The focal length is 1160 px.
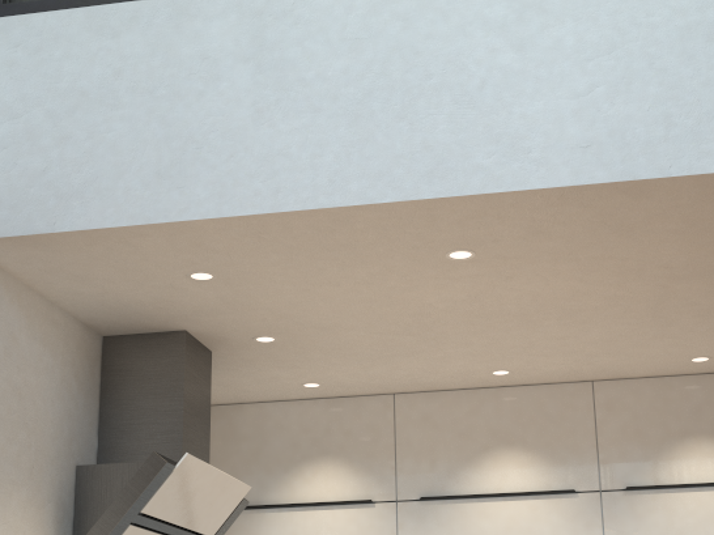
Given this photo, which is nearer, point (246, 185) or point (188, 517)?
point (246, 185)

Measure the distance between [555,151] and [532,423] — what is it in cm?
211

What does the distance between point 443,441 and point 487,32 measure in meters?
2.23

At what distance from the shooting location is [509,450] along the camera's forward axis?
192 inches

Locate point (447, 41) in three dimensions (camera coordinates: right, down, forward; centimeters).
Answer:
(25, -61, 319)

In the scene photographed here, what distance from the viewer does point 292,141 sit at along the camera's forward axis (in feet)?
10.5

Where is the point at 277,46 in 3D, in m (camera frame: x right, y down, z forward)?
(-0.22, -0.61, 3.30)

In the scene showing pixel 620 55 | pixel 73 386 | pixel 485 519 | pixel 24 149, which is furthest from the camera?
pixel 485 519

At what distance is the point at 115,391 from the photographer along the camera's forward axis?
4097 millimetres

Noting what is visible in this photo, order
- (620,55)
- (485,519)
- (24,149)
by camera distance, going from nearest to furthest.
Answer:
(620,55)
(24,149)
(485,519)

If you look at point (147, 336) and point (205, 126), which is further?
point (147, 336)

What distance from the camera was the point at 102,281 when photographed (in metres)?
3.63

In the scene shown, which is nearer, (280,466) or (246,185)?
(246,185)

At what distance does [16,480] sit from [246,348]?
3.71 feet

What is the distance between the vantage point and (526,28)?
3159 millimetres

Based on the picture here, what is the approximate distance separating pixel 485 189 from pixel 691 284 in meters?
1.05

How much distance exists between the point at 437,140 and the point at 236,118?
57cm

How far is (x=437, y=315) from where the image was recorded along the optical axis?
401 centimetres

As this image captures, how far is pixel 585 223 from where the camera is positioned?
322 cm

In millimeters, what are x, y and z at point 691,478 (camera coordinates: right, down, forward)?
(1372, 863, 4672)

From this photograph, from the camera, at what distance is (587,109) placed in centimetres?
304

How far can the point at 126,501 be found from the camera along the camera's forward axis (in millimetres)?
3631

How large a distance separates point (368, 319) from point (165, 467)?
0.87 metres
